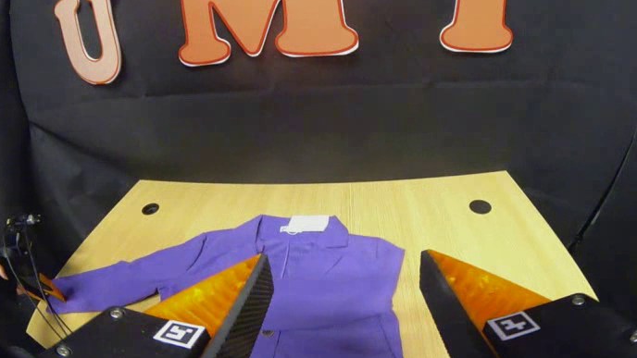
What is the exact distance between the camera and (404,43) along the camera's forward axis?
474mm

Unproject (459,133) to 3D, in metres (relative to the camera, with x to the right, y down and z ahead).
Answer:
(0.325, -0.110, 0.626)

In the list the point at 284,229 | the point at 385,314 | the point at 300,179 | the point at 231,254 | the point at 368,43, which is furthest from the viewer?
the point at 300,179

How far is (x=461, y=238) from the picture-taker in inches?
21.87

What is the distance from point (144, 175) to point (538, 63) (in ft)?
3.551

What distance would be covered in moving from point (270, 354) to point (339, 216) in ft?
1.259

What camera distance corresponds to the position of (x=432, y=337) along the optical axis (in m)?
0.373

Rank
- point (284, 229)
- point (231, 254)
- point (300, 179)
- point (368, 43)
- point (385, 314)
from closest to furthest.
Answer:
point (385, 314) < point (368, 43) < point (231, 254) < point (284, 229) < point (300, 179)

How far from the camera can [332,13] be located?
0.439 metres

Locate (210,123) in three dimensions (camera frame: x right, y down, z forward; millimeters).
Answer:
(-251, -138, 648)

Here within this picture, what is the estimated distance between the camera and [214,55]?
0.515 meters

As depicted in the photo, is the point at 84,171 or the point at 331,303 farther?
the point at 84,171

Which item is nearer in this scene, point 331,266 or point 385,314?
point 385,314

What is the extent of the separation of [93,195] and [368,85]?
0.972 m

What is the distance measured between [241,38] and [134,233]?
0.576 metres

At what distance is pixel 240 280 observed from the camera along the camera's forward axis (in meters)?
0.131

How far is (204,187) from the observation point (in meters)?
0.813

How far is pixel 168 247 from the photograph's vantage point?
0.598 metres

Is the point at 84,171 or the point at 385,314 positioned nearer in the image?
the point at 385,314

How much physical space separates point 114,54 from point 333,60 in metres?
0.510

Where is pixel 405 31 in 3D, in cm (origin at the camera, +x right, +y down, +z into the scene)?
(15.4, -29.4, 45.5)

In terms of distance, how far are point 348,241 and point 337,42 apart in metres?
0.433

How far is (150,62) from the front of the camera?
0.530 m
